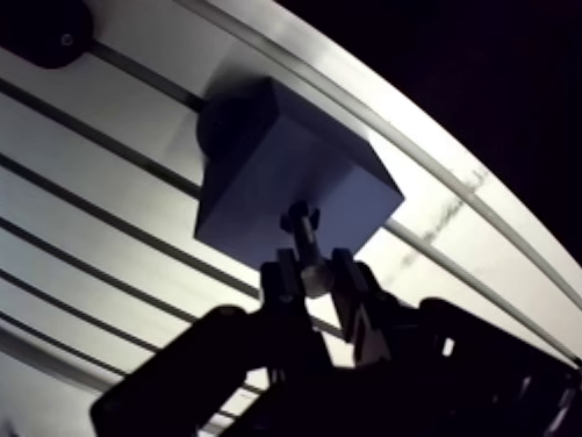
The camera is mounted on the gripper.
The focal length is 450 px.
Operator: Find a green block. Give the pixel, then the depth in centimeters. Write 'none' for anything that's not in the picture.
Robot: none
